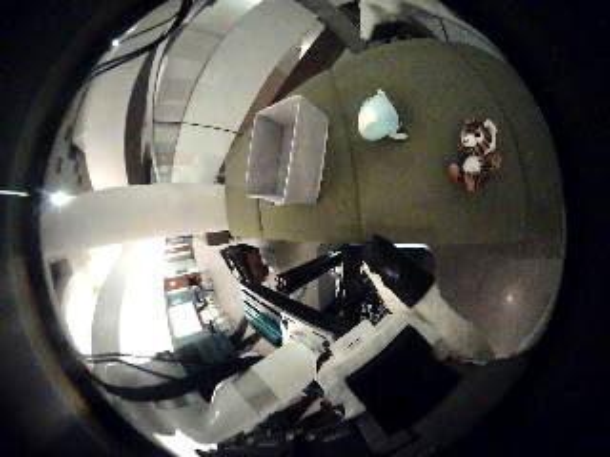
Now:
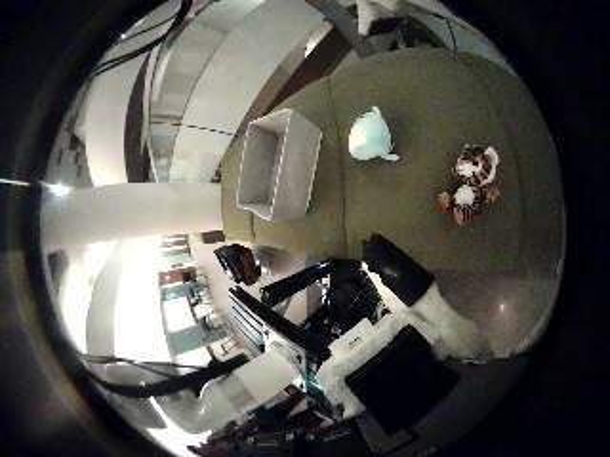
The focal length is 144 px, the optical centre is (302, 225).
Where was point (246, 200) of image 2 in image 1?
[255, 189]
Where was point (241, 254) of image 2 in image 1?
[247, 253]
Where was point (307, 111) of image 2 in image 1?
[314, 99]
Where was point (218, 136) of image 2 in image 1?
[219, 136]
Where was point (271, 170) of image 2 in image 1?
[279, 158]
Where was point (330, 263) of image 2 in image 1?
[344, 250]
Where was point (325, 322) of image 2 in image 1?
[339, 314]
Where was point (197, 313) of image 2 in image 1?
[203, 317]
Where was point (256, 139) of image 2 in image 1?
[264, 128]
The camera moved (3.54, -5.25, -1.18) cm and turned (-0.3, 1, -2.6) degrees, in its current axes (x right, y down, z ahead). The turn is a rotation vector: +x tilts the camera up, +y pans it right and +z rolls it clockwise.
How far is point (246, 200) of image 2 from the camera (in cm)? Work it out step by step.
In image 1: (255, 189)
Lens distortion: small
Corrected for the turn = (255, 189) rotated by (0.3, -1, 2.6) degrees = (254, 186)
Shift in y = 186 − 200 = -14 px
Pixels from centre = 186 − 225 = -39 px
Depth = (focal length × move down − pixels from centre × move ahead) ÷ shift = (144 × (-5.25) − (-39) × (-1.18)) ÷ (-14) = (-756 − 46.02) ÷ (-14) = -802.02 ÷ (-14) = 57.3 cm
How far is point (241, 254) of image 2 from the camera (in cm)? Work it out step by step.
In image 1: (247, 253)
Lens distortion: small
Corrected for the turn = (247, 253) rotated by (0.3, -1, 2.6) degrees = (243, 250)
Shift in y = 250 − 254 = -4 px, too small to triangulate
Depth ≈ 129.1 cm
